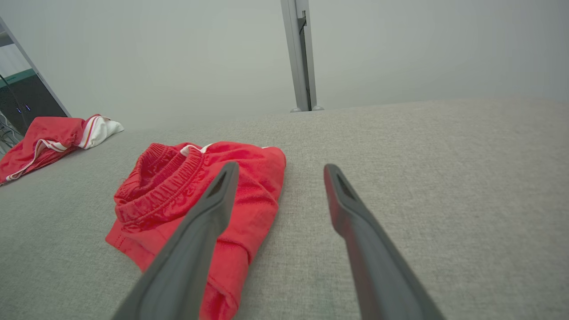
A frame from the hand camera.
In terms of depth, which comes first from the camera: the shorts at pixel (190, 195) or pixel (141, 49)? -> The shorts at pixel (190, 195)
In terms of depth, which comes first from the camera: pixel (361, 119) or pixel (291, 292)? -> Pixel (291, 292)
In terms of depth, which comes first from the camera: pixel (86, 223) or pixel (390, 66)? -> Pixel (86, 223)
how far is it the shorts at pixel (190, 195) to pixel (518, 255)
I need it in mm. No need to be exact. -> 247 millimeters
Camera distance of pixel (518, 255), in mm? No need to be exact. -> 139 millimeters
Please report the distance between the lens and pixel (440, 232). I need it in mm. No need to be exact. -> 162 millimeters
